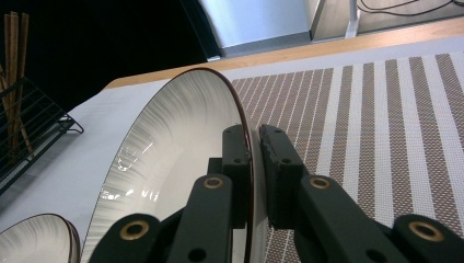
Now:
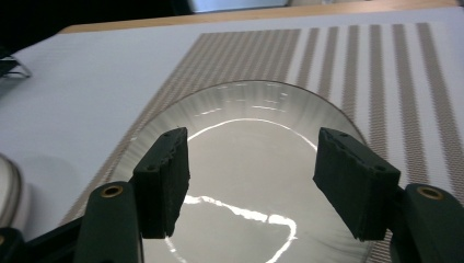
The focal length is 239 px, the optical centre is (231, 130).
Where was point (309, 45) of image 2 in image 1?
[343, 86]
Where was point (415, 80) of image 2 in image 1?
out of view
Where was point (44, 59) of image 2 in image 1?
[94, 114]
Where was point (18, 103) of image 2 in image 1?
[74, 159]
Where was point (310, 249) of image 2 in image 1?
out of view
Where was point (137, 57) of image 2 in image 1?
hidden
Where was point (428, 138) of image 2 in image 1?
out of view
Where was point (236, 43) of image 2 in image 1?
[268, 88]
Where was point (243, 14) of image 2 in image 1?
[271, 55]
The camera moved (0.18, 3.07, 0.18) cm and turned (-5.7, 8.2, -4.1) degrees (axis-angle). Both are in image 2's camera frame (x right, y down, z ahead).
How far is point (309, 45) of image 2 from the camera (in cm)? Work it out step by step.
Match in image 1: (343, 86)
Lens distortion: small
With the camera's turn undone = (343, 86) rotated by (5.7, -8.2, 4.1) degrees = (309, 71)
Shift in y = 71 − 45 = 26 px
Pixels from centre = 71 − 130 = -59 px
Depth = (focal length × move down − pixels from centre × move ahead) ÷ shift = (239 × 3.07 − (-59) × 0.18) ÷ 26 = (733.73 − (-10.62)) ÷ 26 = 744.35 ÷ 26 = 28.6 cm
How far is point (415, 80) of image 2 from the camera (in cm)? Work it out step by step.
Match in image 1: out of view, so can't triangulate
Depth by eye ≈ 21.2 cm
